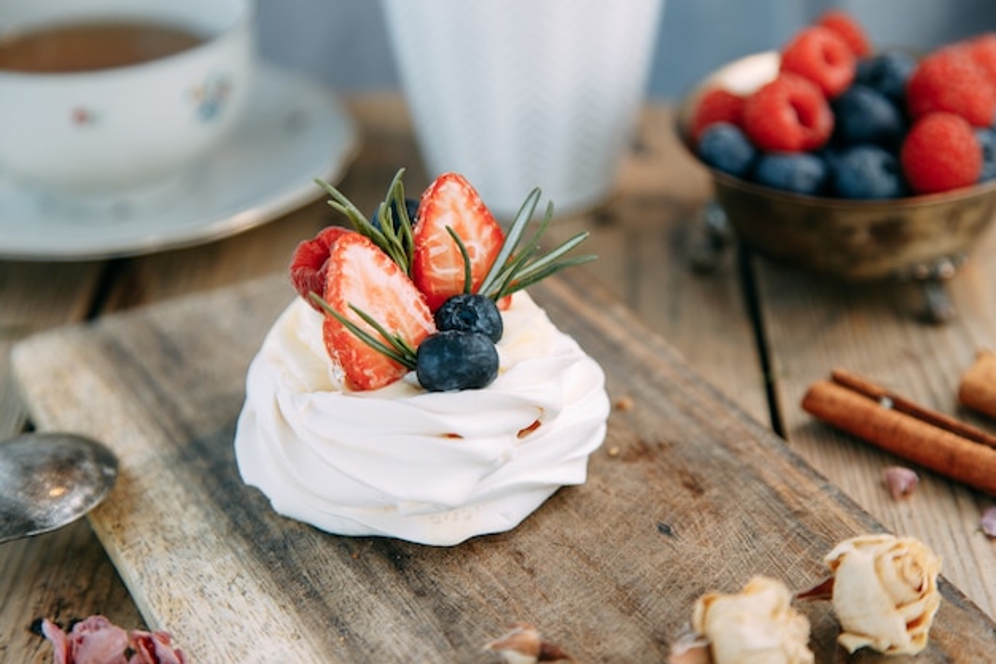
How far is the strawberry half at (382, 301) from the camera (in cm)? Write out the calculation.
Edge pixels: (358, 233), (358, 391)
Physical size ~ 3.6 cm
Size in pixels = 391 - 233 = 158 px
Focal length ~ 1380 px
Depth = focal length * physical size / size in pixels = 1380 * 3.6 / 158 = 31.4 cm
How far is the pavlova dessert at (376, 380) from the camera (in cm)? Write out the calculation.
Edge pixels: (402, 169), (404, 541)
Physical size ~ 8.6 cm
Size in pixels = sqrt((404 - 402)**2 + (541 - 169)**2) = 372 px
Depth = focal length * physical size / size in pixels = 1380 * 8.6 / 372 = 31.9 cm
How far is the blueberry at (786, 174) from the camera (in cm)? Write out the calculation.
Edge pixels: (754, 167), (827, 180)
Physical size ~ 2.2 cm
Size in pixels = sqrt((827 - 754)**2 + (180 - 167)**2) = 74 px
Depth = focal length * physical size / size in pixels = 1380 * 2.2 / 74 = 41.0 cm
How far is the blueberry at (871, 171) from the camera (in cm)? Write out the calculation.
Edge pixels: (831, 171), (899, 171)
Physical size ~ 2.0 cm
Size in pixels = 899 - 831 = 68 px
Depth = focal length * physical size / size in pixels = 1380 * 2.0 / 68 = 40.6 cm
